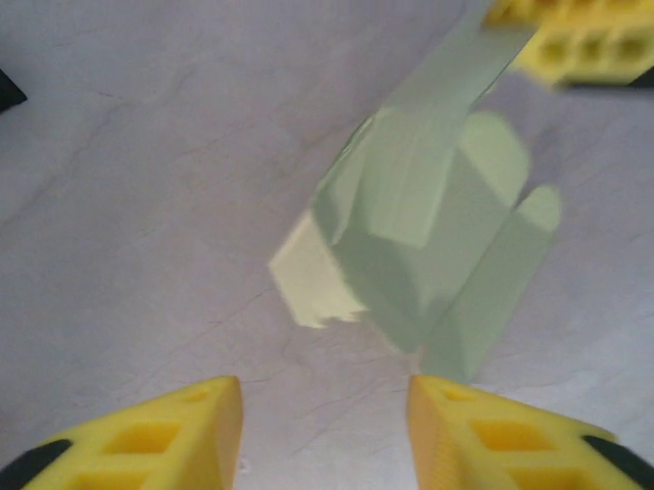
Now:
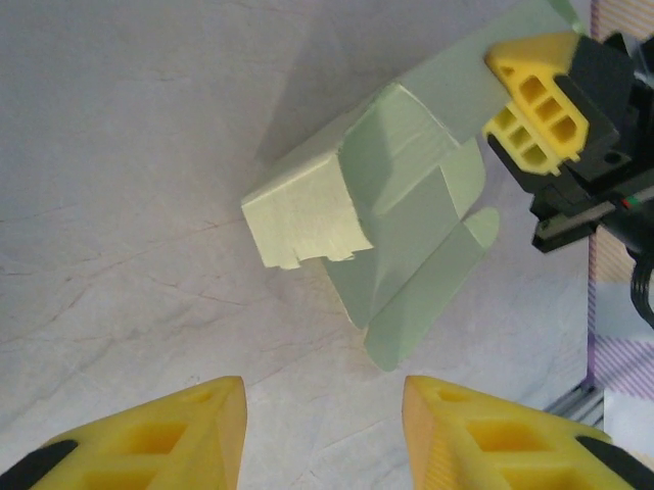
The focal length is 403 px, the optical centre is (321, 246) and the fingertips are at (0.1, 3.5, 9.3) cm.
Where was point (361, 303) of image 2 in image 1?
[402, 333]
